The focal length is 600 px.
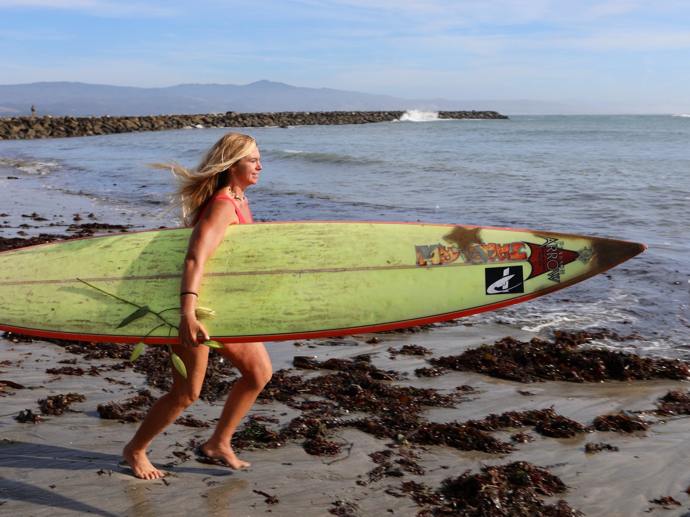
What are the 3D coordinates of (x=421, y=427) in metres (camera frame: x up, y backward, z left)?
(-0.95, -3.38, -0.43)

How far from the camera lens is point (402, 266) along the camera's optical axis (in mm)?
3298

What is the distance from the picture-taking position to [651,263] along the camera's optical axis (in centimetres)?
791

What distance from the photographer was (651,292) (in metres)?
6.74

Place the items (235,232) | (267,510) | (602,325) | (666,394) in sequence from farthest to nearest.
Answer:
1. (602,325)
2. (666,394)
3. (235,232)
4. (267,510)

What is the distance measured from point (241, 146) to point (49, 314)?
1.37 meters

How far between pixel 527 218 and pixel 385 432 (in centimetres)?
926

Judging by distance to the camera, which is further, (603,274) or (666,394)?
(603,274)

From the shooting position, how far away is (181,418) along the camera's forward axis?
343cm

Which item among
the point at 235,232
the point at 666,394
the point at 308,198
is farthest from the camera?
the point at 308,198

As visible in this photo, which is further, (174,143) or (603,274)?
(174,143)

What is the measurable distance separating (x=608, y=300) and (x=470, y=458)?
404cm

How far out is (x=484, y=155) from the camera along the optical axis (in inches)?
1111

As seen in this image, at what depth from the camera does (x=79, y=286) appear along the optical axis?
10.2ft

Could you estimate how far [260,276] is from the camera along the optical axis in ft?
10.1

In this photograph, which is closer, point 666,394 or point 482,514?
point 482,514

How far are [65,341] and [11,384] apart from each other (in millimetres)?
881

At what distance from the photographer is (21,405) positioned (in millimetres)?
3535

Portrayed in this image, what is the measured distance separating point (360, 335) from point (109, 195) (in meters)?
11.9

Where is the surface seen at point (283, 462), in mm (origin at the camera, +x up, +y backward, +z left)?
(-1013, -2995, 306)

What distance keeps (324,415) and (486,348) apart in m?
1.73

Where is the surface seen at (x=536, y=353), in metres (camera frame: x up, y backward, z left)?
(-0.73, -4.62, -1.47)

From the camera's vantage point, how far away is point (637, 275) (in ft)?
24.3
